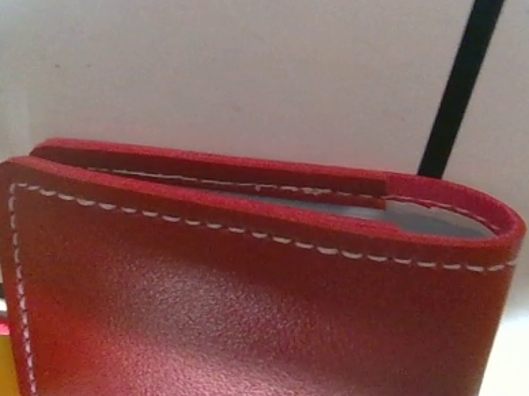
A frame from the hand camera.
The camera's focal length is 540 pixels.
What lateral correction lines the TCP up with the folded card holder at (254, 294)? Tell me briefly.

From here, 0.4 cm to the left.

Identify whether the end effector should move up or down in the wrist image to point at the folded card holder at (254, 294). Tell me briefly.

Up, in the image.

